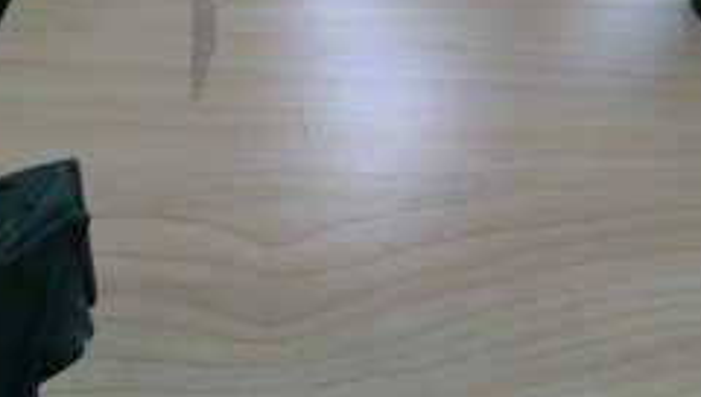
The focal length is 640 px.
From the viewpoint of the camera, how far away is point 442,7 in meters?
0.289

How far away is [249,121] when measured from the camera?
0.677ft

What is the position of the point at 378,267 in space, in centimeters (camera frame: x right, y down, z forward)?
(0.7, 1.8, 16.7)

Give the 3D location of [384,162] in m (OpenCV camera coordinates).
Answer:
(0.010, -0.012, 0.199)

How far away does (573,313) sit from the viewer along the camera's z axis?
0.164 m

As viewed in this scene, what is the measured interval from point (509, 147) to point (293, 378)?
0.375 feet

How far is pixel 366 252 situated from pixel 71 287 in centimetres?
9.8

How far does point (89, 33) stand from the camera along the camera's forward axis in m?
0.233

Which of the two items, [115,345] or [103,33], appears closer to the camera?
[115,345]

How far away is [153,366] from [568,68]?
201mm

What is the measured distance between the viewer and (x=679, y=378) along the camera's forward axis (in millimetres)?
153

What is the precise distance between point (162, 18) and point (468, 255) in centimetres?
15.7

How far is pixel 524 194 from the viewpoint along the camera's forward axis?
197 millimetres

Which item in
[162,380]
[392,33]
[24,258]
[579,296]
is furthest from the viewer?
[392,33]

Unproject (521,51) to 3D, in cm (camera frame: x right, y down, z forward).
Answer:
(7.2, -6.2, 26.7)

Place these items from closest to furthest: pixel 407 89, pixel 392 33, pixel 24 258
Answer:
1. pixel 24 258
2. pixel 407 89
3. pixel 392 33

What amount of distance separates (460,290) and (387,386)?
0.116 feet

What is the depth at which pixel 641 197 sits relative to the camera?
203 mm

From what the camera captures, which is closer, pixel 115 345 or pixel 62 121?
pixel 115 345

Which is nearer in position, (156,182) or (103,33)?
(156,182)

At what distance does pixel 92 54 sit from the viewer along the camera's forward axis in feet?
0.732

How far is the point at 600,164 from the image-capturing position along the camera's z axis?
0.701 feet
